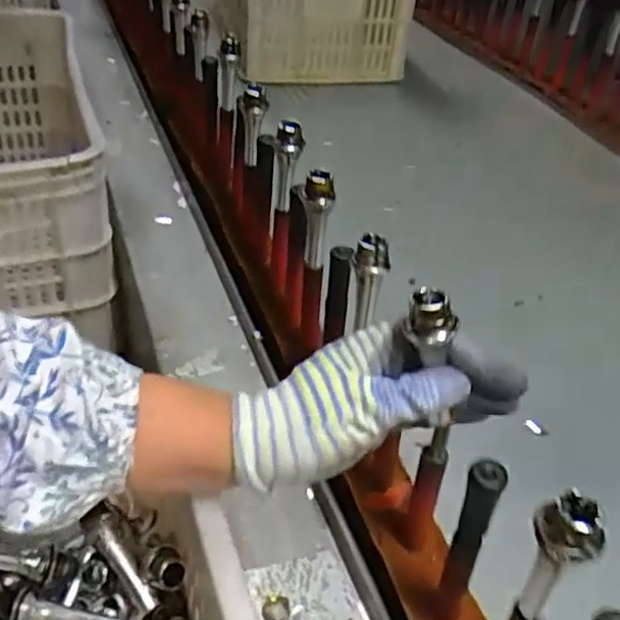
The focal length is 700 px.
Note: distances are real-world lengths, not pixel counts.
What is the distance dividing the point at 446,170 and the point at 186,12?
1.821 ft

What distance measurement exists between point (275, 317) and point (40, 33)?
0.901 meters

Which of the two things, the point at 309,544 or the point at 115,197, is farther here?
the point at 115,197

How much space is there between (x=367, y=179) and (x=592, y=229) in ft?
1.381

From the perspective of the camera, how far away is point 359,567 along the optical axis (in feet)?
1.614

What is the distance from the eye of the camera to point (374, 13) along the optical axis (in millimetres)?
1376

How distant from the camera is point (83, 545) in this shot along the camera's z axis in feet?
1.589

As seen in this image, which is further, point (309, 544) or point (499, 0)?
point (499, 0)

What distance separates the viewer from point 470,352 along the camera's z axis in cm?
37.4

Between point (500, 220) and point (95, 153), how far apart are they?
85.0 cm

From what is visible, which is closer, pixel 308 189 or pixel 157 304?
pixel 308 189

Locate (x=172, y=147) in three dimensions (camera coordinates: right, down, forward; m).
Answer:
(-0.215, -0.255, 1.098)

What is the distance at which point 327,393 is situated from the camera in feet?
1.201

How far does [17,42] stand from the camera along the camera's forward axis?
1.290m

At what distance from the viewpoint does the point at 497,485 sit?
1.164 ft

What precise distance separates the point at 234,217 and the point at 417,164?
56.5 centimetres

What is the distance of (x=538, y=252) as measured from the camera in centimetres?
135.9

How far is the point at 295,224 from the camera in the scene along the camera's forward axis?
642 millimetres

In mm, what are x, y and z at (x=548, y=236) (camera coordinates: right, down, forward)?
(450, -140, 1333)

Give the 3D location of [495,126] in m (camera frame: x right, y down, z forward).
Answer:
(0.332, -0.329, 1.263)

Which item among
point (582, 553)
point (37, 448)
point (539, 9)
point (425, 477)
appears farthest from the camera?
point (539, 9)

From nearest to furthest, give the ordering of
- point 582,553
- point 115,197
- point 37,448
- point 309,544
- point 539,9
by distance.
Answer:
point 582,553 < point 37,448 < point 309,544 < point 115,197 < point 539,9

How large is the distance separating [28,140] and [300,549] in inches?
44.48
